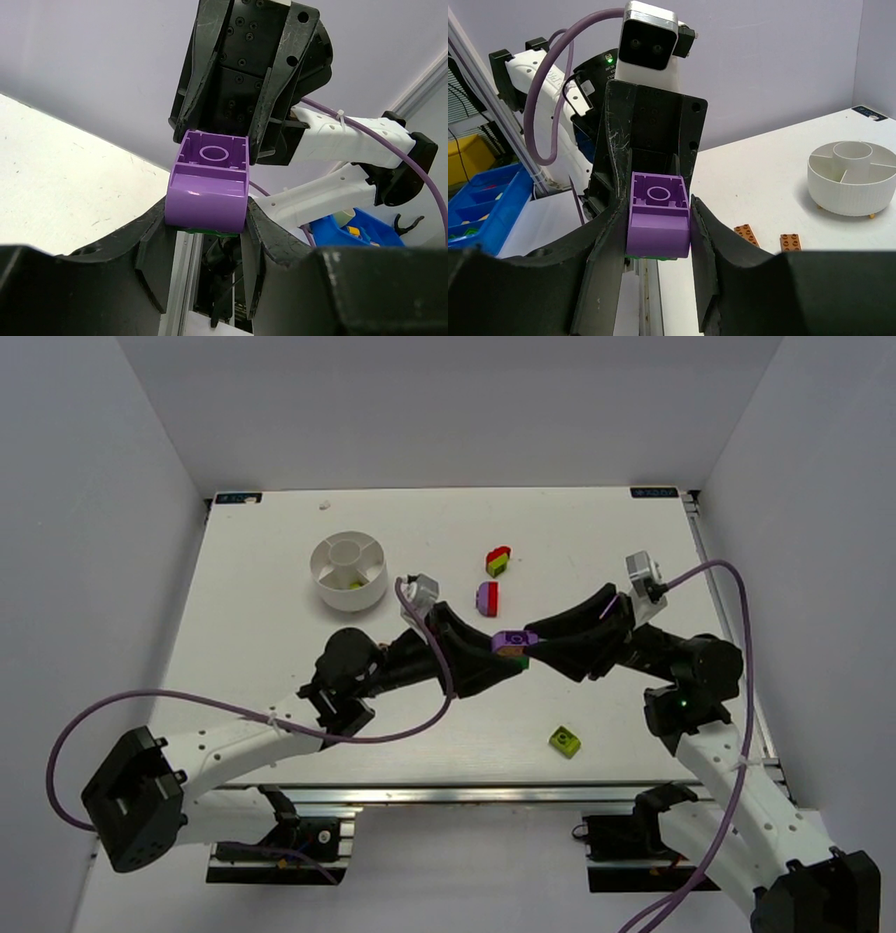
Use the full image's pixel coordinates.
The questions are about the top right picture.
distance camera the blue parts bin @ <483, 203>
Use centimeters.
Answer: Somewhere near 83.0 cm.
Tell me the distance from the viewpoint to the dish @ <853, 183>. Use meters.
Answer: 0.500 m from the camera.
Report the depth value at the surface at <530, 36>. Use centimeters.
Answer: About 67.2 cm from the camera.
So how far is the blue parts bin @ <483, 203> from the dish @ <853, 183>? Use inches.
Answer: roughly 38.3 in
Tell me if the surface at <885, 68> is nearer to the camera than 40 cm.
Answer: No
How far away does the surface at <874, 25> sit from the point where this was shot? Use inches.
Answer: The camera is 28.8 in from the surface at <874, 25>.
